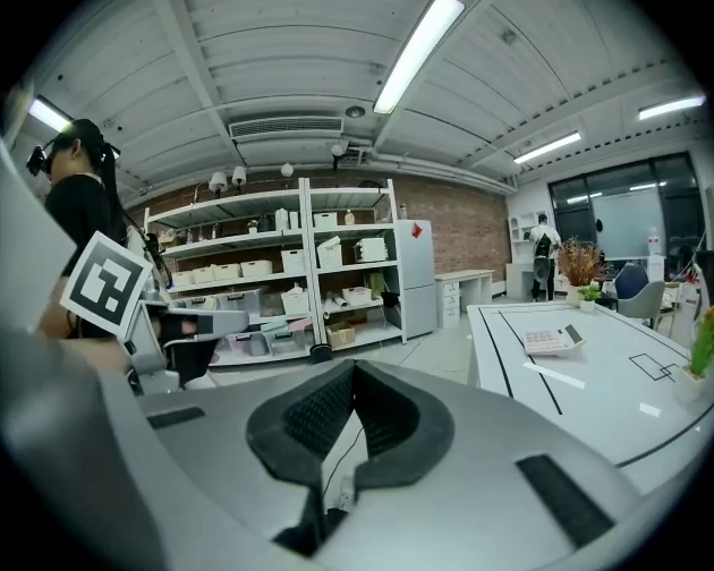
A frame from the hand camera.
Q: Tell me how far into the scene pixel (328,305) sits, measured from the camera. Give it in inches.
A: Pixel (328,305) sits about 71.2 in away.
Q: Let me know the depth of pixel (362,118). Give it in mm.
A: Roughly 1565 mm.
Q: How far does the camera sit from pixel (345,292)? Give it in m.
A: It's 1.894 m away.
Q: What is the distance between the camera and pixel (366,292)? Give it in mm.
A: I'd say 1767 mm.
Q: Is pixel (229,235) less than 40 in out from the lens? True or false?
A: false
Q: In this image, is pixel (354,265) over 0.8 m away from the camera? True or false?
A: true
